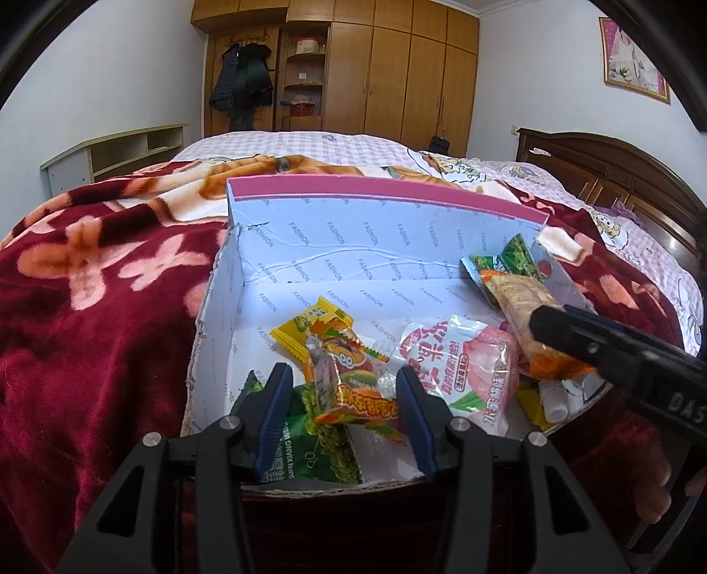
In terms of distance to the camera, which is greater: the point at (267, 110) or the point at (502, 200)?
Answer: Depth comparison of the point at (267, 110) and the point at (502, 200): the farther is the point at (267, 110).
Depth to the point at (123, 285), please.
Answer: By my estimate, the point at (123, 285) is 182 mm from the camera.
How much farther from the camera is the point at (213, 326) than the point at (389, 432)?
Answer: The depth offset of the point at (213, 326) relative to the point at (389, 432) is 23 mm.
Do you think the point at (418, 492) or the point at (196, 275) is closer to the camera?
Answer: Of the point at (196, 275) and the point at (418, 492), the one nearer the lens is the point at (418, 492).
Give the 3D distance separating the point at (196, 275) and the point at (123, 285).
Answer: As the crow flies, the point at (196, 275) to the point at (123, 285) is 76 mm.
